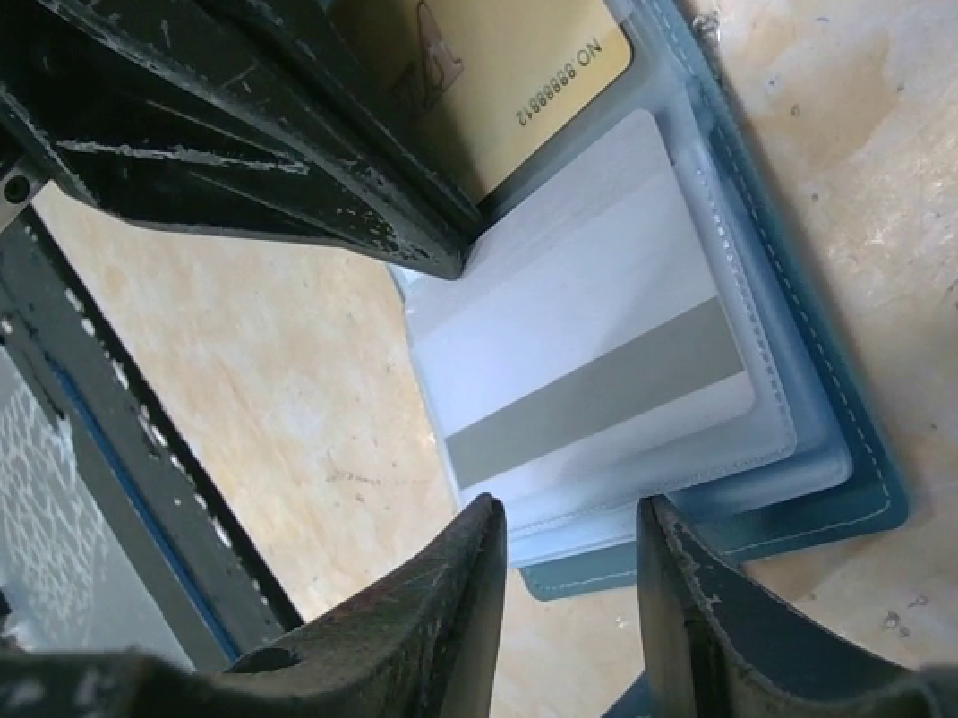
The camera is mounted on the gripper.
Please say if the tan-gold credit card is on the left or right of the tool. left
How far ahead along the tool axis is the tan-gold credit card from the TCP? roughly 0.068 meters
